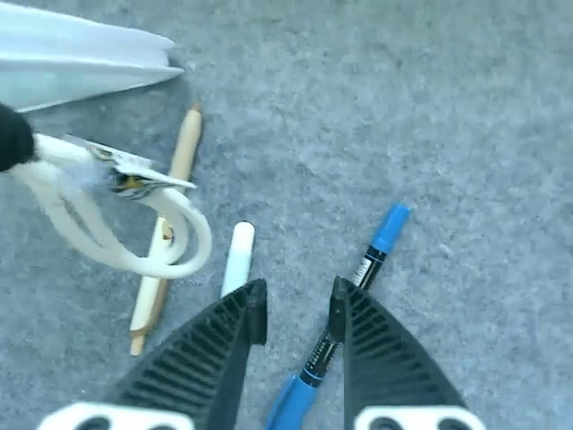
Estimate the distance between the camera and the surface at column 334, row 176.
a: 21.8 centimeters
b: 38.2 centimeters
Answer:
a
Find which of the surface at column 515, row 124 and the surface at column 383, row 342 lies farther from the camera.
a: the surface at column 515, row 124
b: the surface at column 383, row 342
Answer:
a
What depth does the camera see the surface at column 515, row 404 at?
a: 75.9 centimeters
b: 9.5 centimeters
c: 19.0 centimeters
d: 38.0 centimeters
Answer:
c
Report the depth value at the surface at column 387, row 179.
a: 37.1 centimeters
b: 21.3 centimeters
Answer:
b
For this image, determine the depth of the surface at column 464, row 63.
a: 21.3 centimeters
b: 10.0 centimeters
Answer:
a
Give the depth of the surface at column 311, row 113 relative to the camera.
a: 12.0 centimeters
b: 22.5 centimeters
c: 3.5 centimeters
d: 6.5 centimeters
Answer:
b
